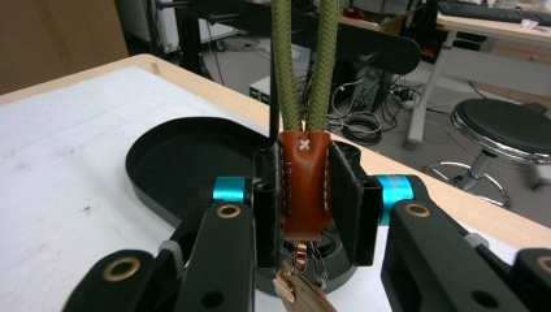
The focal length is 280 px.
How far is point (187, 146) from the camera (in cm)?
38.7
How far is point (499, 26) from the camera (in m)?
1.083
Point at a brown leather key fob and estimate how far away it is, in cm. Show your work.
Location: (306, 189)
Edges: (305, 131), (307, 239)
Size in pixels = √((307 - 305)² + (239 - 131)²) = 108 px
Physical size ≈ 4.0 cm
Depth = focal length · physical size / size in pixels = 280 · 4.0 / 108 = 10.4 cm
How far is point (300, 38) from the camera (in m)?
0.231
